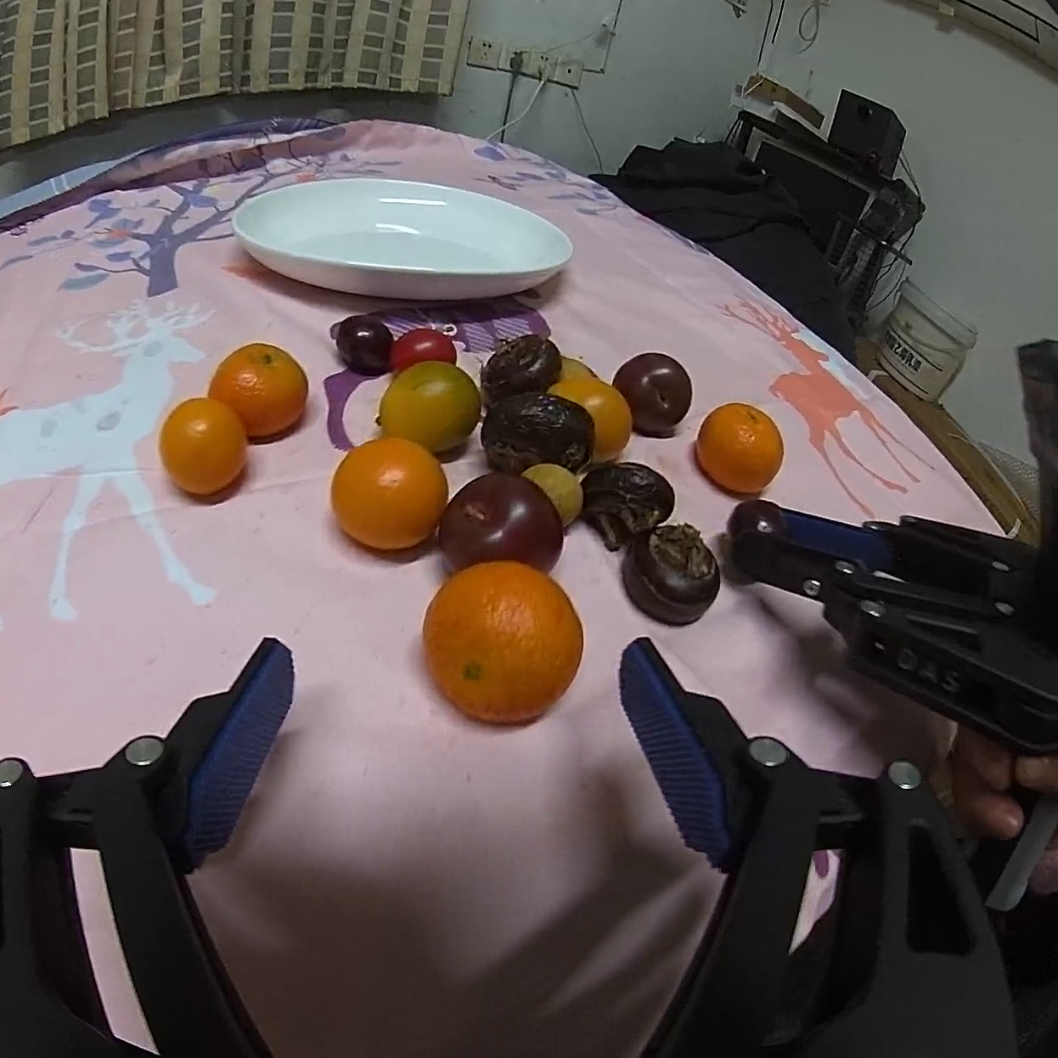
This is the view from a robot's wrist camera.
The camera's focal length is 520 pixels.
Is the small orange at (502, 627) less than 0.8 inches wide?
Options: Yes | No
No

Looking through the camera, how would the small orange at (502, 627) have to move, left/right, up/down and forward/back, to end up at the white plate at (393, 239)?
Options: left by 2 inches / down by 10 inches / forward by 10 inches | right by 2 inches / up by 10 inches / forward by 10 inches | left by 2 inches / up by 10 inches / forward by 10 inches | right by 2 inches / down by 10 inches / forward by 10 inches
left by 2 inches / up by 10 inches / forward by 10 inches

